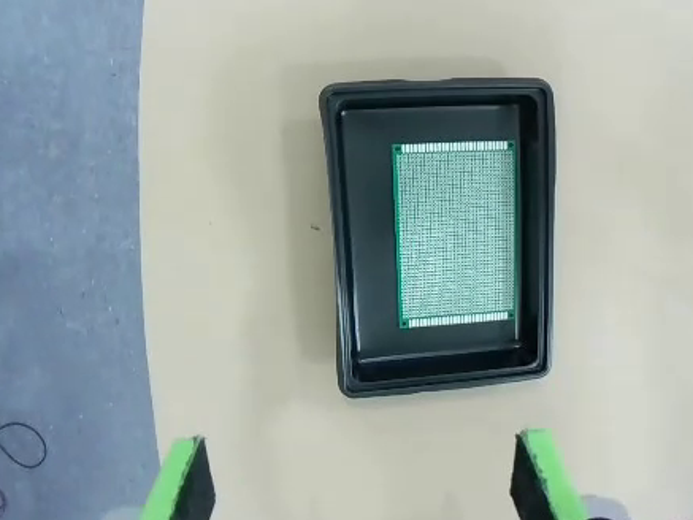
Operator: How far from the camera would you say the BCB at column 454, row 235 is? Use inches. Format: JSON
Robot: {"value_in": 14.2}
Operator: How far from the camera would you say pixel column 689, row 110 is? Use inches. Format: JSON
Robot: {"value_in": 13.9}
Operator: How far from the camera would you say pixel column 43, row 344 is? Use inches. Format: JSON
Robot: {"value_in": 49.3}
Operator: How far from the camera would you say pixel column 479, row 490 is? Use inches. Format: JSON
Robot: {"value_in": 16.0}
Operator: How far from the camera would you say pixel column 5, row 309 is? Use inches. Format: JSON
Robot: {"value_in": 48.3}
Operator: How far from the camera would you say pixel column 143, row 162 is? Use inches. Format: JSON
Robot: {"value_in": 13.5}
